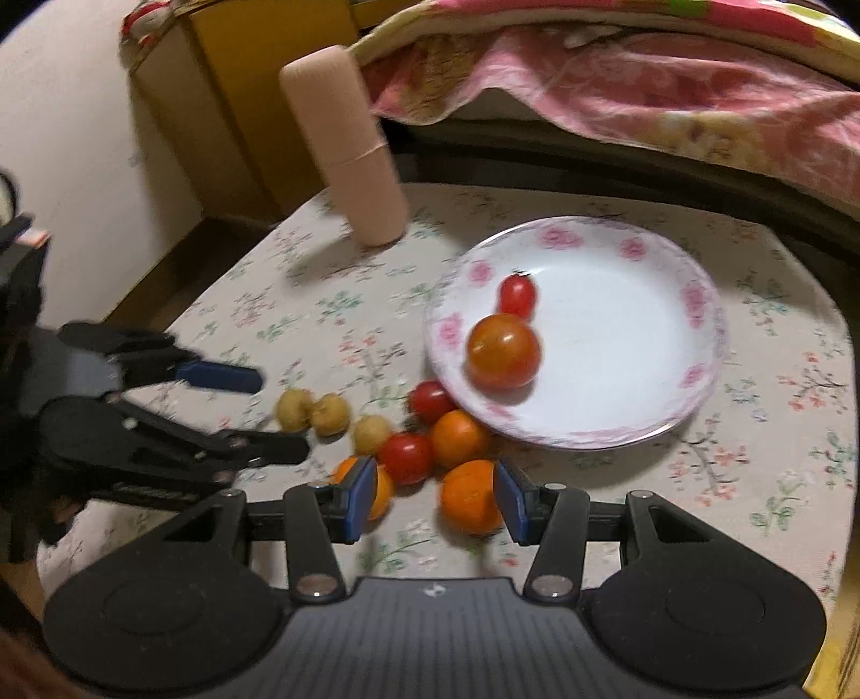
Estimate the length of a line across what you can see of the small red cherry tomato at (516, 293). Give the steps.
Physical span ≈ 2.6 cm
Edge pixels: (499, 289), (537, 300)
Apparent span = √((537 − 499)² + (300 − 289)²) = 40 px
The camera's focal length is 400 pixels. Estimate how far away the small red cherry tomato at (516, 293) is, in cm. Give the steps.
Distance from the camera = focal length × physical span ÷ apparent span = 400 × 2.6 ÷ 40 = 26.0 cm
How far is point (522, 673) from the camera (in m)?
0.04
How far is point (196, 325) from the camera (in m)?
0.37
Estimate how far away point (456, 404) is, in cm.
22.0
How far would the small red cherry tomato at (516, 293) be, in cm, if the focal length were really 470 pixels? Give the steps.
Distance from the camera = focal length × physical span ÷ apparent span = 470 × 2.6 ÷ 40 = 30.6 cm
